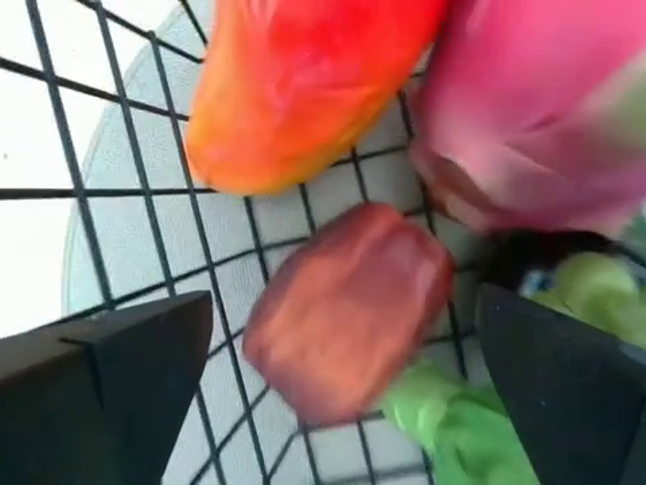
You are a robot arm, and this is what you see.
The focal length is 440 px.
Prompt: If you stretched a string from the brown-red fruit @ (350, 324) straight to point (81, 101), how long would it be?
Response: Approximately 16.2 cm.

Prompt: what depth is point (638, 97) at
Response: Approximately 8.7 cm.

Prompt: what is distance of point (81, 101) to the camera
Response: Approximately 18.9 cm.

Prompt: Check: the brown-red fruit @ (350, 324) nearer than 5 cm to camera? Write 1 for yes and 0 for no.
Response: 0

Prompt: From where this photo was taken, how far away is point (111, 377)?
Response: Approximately 6.2 cm.

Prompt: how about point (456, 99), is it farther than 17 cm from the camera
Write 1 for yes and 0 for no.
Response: 0

